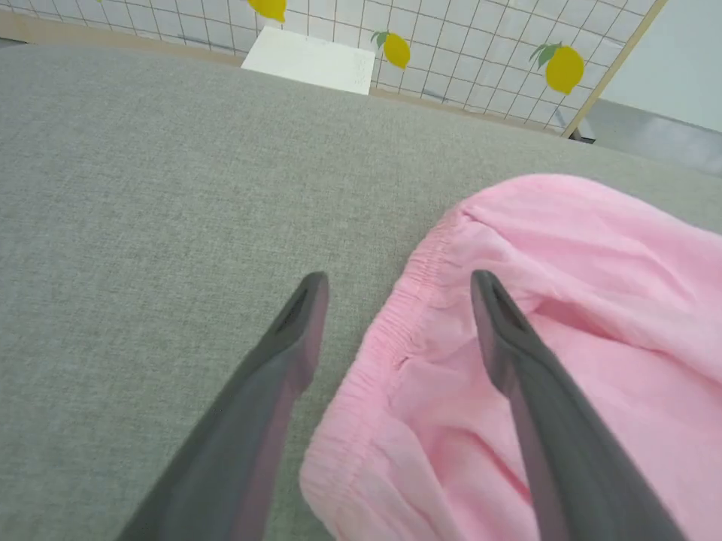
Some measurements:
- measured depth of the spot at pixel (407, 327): 0.165 m.
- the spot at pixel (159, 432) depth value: 0.149 m.
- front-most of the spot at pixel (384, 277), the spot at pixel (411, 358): The spot at pixel (411, 358).
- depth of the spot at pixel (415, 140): 0.262 m.
